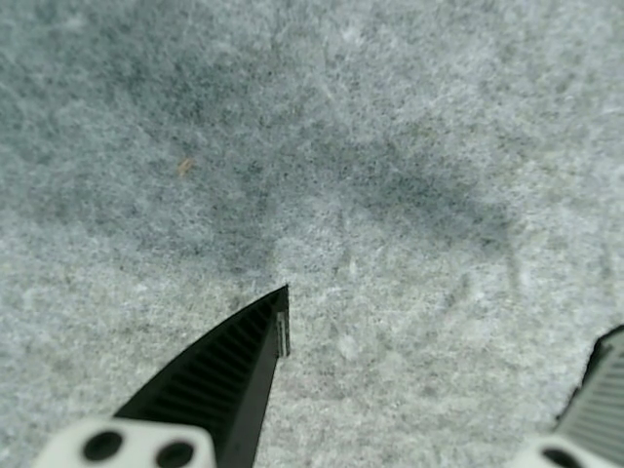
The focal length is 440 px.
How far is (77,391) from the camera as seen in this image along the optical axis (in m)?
0.14

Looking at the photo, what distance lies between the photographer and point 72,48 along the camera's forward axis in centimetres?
10.7

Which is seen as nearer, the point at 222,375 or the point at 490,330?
the point at 222,375

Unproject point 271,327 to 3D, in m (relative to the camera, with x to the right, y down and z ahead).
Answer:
(-0.009, 0.025, 0.116)

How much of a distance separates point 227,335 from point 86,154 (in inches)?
2.36

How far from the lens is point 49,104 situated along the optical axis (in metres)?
0.11

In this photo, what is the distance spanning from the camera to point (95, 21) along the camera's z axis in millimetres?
105

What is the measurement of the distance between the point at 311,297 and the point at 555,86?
88 millimetres

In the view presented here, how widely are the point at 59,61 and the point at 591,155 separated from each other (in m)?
0.14

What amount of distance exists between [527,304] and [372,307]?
0.159 ft

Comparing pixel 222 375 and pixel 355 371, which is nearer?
pixel 222 375

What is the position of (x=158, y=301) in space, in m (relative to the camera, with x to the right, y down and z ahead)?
(-0.043, 0.021, 0.132)

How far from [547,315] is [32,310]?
0.16 metres

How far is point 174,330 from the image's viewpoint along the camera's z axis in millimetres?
136

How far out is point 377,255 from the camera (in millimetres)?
130

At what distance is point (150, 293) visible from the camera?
0.13m

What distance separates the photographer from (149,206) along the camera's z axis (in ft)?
0.40

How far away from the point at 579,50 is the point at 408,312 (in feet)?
0.28

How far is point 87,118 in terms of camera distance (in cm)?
11.3

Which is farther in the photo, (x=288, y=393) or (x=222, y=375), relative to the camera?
(x=288, y=393)

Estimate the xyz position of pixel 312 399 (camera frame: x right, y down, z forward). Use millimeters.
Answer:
(3, 56, 148)
